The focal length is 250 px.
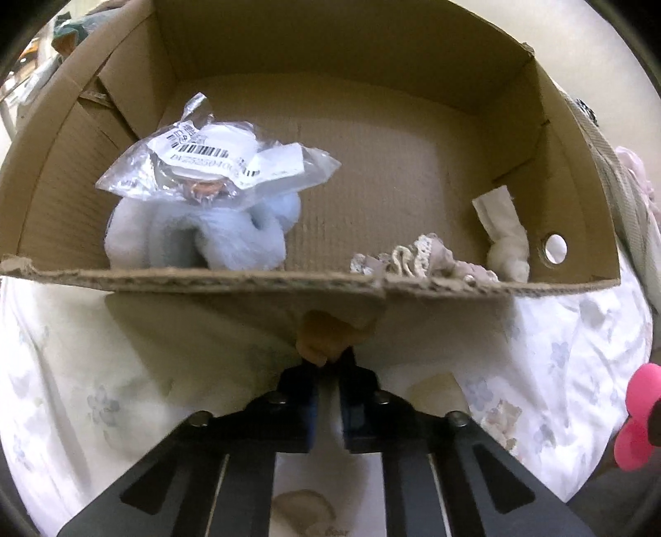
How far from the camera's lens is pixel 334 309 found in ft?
0.393

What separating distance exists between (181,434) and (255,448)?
0.086 ft

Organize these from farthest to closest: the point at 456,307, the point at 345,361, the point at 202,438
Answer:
the point at 456,307
the point at 345,361
the point at 202,438

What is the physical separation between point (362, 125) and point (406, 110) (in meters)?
0.050

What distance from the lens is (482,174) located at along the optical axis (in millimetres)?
174

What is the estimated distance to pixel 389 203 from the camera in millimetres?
150

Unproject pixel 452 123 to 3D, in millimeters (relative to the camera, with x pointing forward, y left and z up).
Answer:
(176, -112, 141)

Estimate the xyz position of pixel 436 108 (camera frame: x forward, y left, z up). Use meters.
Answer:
(0.175, -0.098, 0.156)

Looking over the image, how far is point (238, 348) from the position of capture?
4.31 inches

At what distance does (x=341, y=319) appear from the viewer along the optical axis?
0.119 m

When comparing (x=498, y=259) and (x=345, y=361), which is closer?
(x=345, y=361)

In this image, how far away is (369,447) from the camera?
6.7cm

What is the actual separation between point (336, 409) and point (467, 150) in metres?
0.218

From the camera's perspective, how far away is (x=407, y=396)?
0.112 meters

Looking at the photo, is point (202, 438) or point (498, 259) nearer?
point (202, 438)

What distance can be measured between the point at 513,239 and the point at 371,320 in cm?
11.7

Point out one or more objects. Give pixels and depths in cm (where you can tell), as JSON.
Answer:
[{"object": "lacy beige scrunchie", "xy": [417, 257], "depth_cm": 10.0}, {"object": "barcode label", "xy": [215, 161], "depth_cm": 7.0}, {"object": "cardboard box", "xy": [247, 281], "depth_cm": 3.6}, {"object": "flowered bedsheet", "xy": [103, 371]}]

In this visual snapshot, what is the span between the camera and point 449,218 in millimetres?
158
